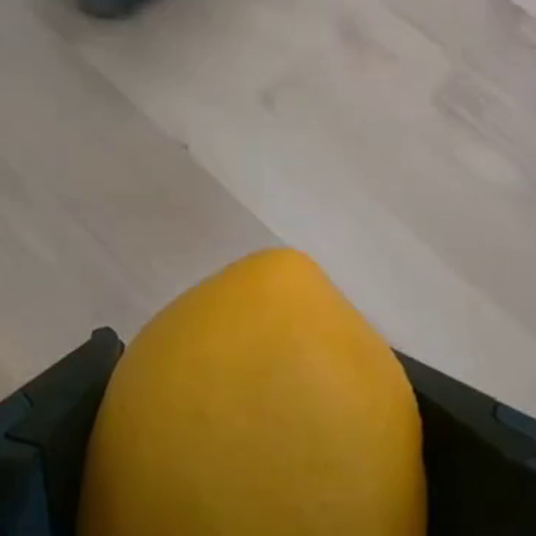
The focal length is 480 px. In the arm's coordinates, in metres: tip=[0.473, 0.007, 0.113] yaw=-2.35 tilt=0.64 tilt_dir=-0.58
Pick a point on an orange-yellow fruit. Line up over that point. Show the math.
Orange-yellow fruit: at (259, 402)
Going straight down, the gripper lands at: (249, 353)
Offset right in the picture ≈ 0.003 m
Offset up in the picture ≈ -0.011 m
Picture right, in the arm's axes = (cos(yaw), sin(yaw)) = (cos(-2.35), sin(-2.35)) = (-0.703, -0.711)
Picture up, in the arm's axes = (-sin(yaw), cos(yaw)) = (0.711, -0.703)
Move = offset right × picture right + offset up × picture up = 0.003 × (-0.703, -0.711) + (-0.011) × (0.711, -0.703) = (-0.010, 0.006) m
New position = tip + move = (0.473, 0.007) + (-0.010, 0.006) = (0.463, 0.013) m
Length of the move = √((-0.010)² + 0.006²) = 0.012 m
Already lined up (within 0.02 m)? 0.012 < 0.02, so yes
